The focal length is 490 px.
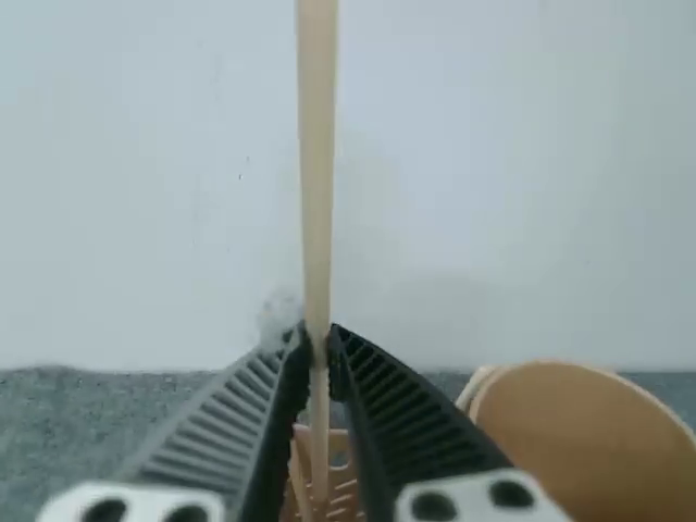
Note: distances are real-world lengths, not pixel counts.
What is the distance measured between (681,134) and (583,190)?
0.07 metres

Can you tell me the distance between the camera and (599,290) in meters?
0.40

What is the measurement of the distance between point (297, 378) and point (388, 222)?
9.12 inches

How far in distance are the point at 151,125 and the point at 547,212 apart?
0.26m

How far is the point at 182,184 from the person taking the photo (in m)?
0.29

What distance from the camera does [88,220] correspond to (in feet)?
0.97

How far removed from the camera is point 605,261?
38.0 centimetres

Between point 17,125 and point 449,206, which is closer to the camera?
point 17,125

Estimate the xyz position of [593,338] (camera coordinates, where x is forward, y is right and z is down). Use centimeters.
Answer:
(43.2, 21.6, 6.7)

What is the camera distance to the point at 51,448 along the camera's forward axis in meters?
0.34

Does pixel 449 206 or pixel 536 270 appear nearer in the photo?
pixel 449 206

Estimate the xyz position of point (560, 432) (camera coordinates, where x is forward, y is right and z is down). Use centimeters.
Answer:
(18.9, 8.2, 6.5)

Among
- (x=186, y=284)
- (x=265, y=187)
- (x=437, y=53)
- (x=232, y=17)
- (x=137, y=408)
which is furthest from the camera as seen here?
(x=137, y=408)

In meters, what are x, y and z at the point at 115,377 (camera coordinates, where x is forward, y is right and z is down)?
(0.386, -0.181, 0.091)

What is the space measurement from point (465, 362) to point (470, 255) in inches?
4.57

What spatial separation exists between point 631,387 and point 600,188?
0.20m

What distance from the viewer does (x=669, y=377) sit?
481 mm

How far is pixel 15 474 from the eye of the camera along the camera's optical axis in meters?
0.32

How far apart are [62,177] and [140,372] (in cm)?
17.4

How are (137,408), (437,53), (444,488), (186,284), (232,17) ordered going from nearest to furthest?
(444,488) → (232,17) → (437,53) → (186,284) → (137,408)

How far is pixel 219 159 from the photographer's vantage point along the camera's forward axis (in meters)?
0.29

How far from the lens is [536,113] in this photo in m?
0.29

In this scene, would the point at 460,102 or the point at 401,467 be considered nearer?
the point at 401,467
